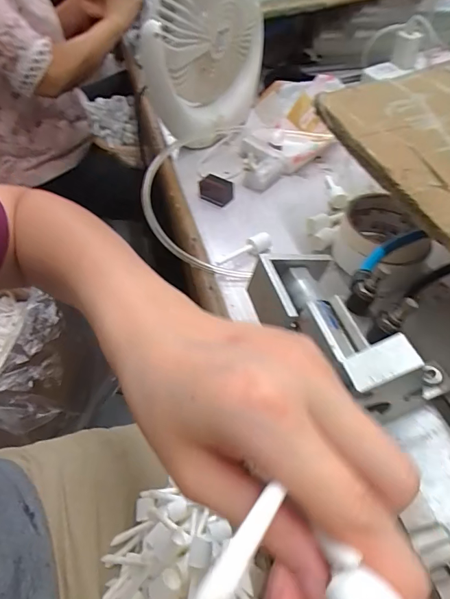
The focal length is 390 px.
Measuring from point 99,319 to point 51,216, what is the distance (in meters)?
0.128

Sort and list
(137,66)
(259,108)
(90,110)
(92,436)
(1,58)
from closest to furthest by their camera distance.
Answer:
(92,436) < (259,108) < (1,58) < (137,66) < (90,110)

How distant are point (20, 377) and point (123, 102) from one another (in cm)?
71.9

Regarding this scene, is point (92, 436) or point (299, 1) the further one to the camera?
point (299, 1)

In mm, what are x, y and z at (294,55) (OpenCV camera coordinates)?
(125, -439, 704)

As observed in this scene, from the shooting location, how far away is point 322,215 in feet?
1.420

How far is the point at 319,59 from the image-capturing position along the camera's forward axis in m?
0.740

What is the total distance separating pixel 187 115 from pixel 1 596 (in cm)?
53.1

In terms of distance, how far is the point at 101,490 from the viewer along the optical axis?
0.401 meters

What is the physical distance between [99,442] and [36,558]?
135 millimetres

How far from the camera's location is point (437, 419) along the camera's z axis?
0.242 metres

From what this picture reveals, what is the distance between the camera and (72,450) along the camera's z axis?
43.0cm

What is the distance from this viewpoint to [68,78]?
86.1 centimetres

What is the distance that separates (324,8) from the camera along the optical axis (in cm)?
60.6

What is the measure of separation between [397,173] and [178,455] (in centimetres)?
22.6

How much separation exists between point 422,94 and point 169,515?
0.446 metres

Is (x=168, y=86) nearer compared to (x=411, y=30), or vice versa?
(x=168, y=86)

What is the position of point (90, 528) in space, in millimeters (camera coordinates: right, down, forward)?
(-132, 225, 385)

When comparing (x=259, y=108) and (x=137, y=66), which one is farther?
(x=137, y=66)

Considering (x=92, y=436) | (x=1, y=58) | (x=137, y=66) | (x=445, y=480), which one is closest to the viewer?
(x=445, y=480)

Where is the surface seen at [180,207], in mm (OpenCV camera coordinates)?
(-53, -110, 467)

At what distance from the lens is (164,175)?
50.0 centimetres

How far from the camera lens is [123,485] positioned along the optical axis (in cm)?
40.9
